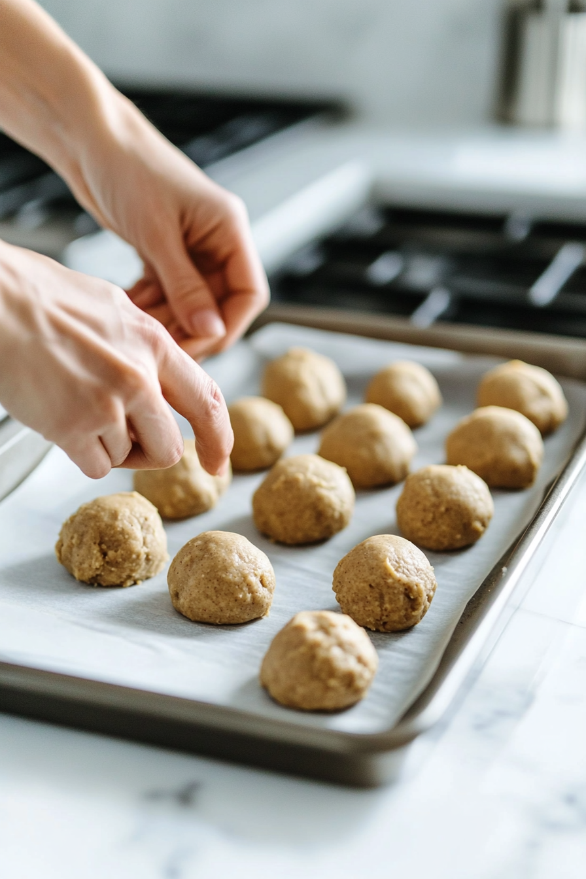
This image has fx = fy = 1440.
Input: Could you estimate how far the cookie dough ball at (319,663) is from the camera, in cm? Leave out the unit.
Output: 53.3
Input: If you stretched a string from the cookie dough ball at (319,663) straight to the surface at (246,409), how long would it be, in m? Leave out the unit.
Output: 0.235
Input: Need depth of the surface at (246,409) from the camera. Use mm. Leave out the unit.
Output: 743
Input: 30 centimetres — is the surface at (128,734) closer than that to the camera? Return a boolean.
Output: False
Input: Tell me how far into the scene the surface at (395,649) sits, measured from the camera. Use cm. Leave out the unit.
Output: 58.7
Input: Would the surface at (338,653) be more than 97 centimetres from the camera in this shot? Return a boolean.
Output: False
